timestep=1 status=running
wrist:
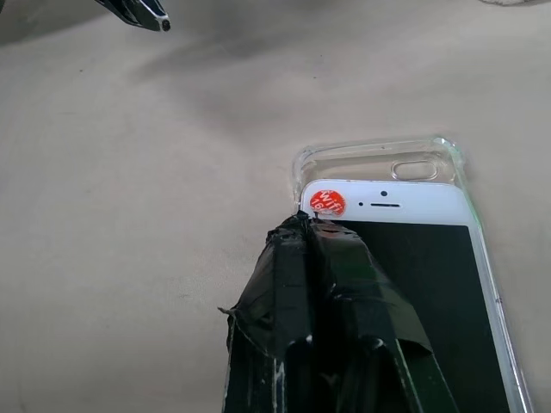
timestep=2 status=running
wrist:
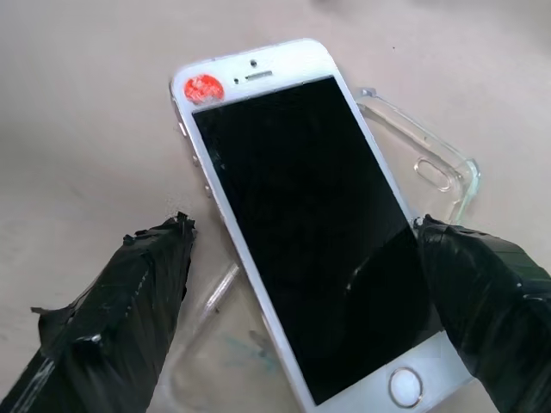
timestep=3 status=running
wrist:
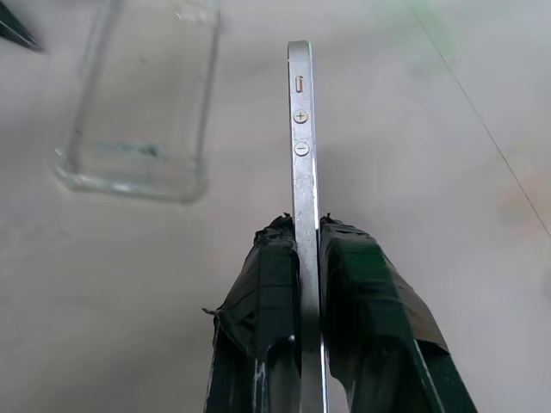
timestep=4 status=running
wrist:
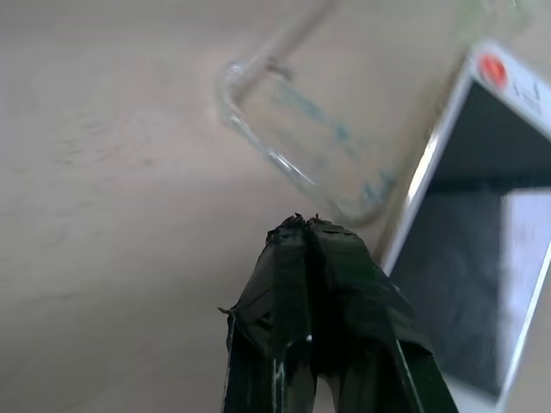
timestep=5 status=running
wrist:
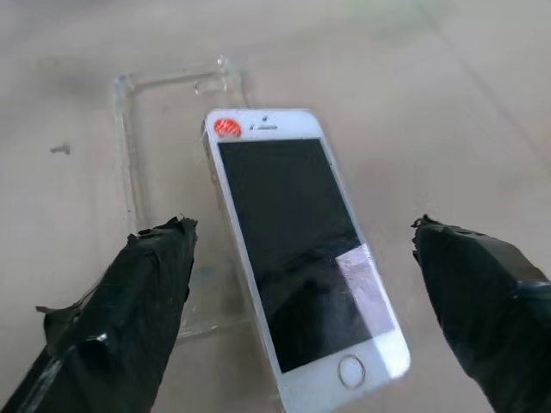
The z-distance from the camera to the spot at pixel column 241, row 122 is 140 millimeters.
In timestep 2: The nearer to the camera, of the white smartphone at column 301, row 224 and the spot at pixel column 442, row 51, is the white smartphone at column 301, row 224.
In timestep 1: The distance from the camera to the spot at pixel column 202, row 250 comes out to 116 millimeters.
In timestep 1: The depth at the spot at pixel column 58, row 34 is 189 millimeters.
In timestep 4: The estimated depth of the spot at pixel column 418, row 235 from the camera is 106 millimeters.
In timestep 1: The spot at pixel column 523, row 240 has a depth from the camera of 99 millimeters.
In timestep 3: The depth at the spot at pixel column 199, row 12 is 201 millimeters.
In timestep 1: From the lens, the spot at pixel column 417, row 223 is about 105 millimeters away.
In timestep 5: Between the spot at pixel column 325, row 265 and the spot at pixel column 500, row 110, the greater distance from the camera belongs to the spot at pixel column 500, row 110.
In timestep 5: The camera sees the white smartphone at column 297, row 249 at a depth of 121 millimeters.
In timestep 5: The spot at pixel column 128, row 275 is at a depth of 66 millimeters.
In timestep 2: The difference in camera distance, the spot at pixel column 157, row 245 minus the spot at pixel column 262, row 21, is -55 millimeters.
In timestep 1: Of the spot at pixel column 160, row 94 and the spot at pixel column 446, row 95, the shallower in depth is the spot at pixel column 446, row 95.
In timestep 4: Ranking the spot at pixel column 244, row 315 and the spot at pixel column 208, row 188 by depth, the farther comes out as the spot at pixel column 208, row 188.
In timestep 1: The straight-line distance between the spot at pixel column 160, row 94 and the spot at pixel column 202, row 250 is 81 millimeters.
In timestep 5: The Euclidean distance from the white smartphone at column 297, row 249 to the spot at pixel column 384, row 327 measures 40 millimeters.
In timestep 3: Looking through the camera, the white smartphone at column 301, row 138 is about 91 millimeters away.
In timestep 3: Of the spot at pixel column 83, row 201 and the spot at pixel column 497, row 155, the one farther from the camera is the spot at pixel column 497, row 155.
